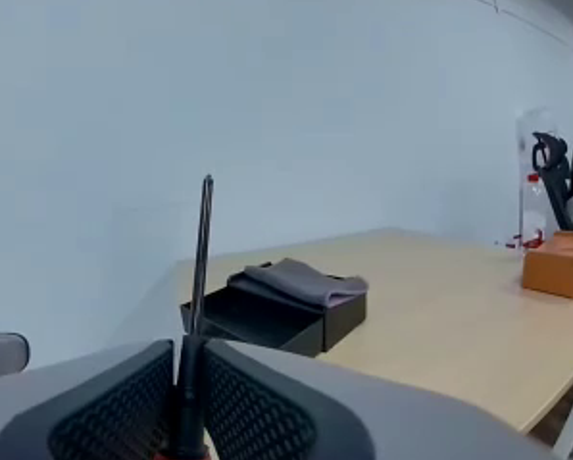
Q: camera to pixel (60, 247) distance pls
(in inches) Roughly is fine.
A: 34 in.
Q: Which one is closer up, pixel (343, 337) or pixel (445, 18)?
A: Closer: pixel (343, 337)
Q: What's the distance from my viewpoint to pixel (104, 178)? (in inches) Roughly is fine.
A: It's 35 in away.
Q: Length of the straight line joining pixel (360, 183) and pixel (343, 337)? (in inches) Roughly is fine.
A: I get 36 in.
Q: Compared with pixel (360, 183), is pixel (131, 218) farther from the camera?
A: Nope.
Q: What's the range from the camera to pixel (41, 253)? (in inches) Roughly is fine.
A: Estimated at 33 in.
